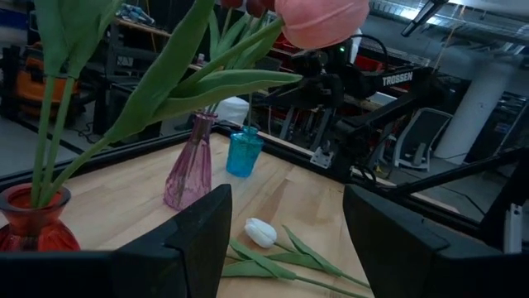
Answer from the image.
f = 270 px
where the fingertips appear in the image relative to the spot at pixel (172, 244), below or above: above
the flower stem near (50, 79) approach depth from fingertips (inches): 3.5
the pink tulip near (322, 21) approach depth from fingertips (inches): 1.5
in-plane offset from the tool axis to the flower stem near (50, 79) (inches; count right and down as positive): [-6.2, -1.6]
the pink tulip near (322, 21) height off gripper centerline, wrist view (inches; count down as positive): -2.7
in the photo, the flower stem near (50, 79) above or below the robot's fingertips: above
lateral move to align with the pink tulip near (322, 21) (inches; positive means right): 0.6
